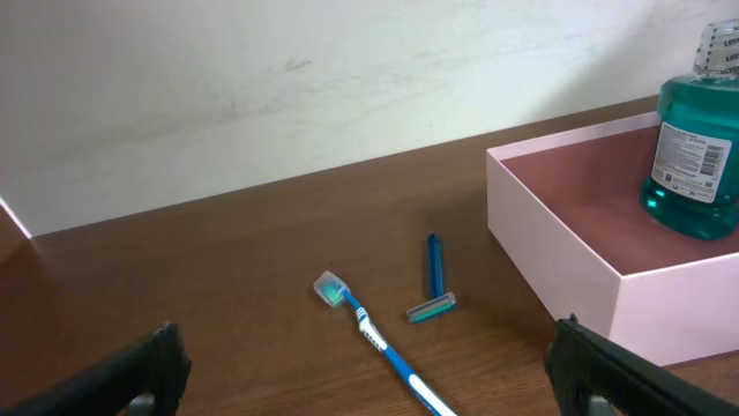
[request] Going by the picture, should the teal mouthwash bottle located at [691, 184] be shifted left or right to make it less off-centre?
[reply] left
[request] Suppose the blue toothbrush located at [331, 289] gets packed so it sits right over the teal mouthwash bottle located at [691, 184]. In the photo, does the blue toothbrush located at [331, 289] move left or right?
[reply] right
